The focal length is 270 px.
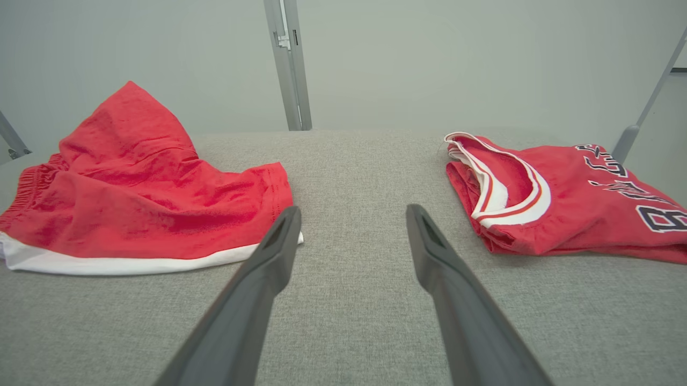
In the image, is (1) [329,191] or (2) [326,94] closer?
(1) [329,191]

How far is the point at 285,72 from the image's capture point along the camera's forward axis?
710 millimetres

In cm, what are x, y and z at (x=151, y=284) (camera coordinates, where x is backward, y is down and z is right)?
(-21.2, 7.6, -15.8)

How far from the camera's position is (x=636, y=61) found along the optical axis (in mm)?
644

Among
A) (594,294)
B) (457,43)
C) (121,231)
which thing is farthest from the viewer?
(457,43)

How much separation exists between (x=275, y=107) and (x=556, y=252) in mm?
736

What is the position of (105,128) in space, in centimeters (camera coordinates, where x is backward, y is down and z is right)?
(-30.6, -7.7, -28.7)

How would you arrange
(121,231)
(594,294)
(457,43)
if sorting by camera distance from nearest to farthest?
(594,294) < (121,231) < (457,43)

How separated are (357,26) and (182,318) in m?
0.700

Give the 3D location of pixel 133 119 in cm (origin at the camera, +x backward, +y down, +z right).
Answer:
(-30.8, -8.7, -25.2)

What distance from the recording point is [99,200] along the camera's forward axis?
244 mm

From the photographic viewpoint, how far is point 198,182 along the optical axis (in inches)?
11.02

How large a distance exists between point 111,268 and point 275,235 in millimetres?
221

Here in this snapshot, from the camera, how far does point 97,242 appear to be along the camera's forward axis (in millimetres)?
235

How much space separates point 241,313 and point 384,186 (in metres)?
0.251

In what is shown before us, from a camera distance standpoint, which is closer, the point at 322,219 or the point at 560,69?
the point at 322,219

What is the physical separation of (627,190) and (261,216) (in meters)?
0.345

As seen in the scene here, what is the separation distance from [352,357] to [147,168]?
28.6 cm

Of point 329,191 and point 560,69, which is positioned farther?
point 560,69

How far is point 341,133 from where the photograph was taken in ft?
1.517

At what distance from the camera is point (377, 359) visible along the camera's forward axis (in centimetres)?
16.6

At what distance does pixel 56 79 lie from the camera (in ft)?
2.421

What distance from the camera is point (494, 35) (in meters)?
0.641
